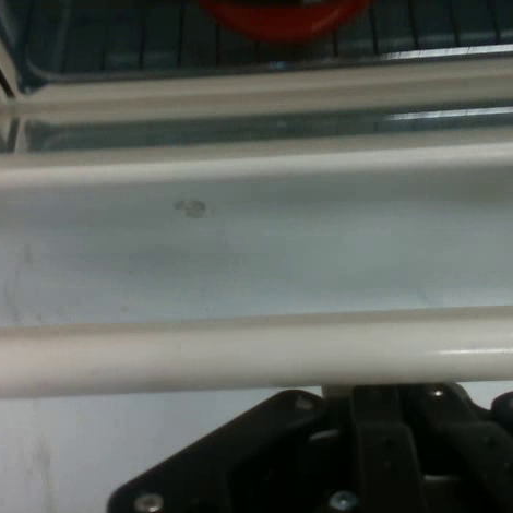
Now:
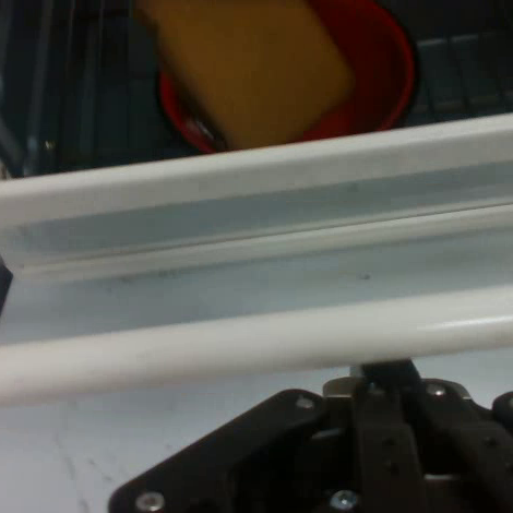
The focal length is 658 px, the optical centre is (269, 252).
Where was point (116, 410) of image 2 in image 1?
[71, 269]
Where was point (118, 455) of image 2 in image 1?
[68, 311]
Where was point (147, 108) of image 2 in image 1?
out of view
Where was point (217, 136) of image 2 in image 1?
out of view
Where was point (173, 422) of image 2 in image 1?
[129, 284]
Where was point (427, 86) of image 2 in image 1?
out of view
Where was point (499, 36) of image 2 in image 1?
out of view
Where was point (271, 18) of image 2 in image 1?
out of view
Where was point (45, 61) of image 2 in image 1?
out of view
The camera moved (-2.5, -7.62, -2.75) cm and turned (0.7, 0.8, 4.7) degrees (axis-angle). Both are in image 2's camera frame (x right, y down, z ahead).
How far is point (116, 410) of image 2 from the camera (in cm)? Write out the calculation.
In image 1: (71, 269)
Lens distortion: small
With the camera's turn undone = (71, 269) rotated by (-0.7, -0.8, -4.7) degrees = (63, 294)
Parallax in y = 294 - 410 = -116 px
Pixels from centre = 294 - 252 = 42 px
Depth = (focal length · move down - pixels from centre · move ahead) / parallax = (658 · (-7.62) - 42 · (-2.75)) / (-116) = (-5013.96 - (-115.5)) / (-116) = -4898.46 / (-116) = 42.2 cm
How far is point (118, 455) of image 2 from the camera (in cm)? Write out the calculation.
In image 1: (68, 311)
Lens distortion: small
With the camera's turn undone = (68, 311) rotated by (-0.7, -0.8, -4.7) degrees = (64, 336)
Parallax in y = 336 - 455 = -119 px
Pixels from centre = 336 - 252 = 84 px
Depth = (focal length · move down - pixels from centre · move ahead) / parallax = (658 · (-7.62) - 84 · (-2.75)) / (-119) = (-5013.96 - (-231)) / (-119) = -4782.96 / (-119) = 40.2 cm
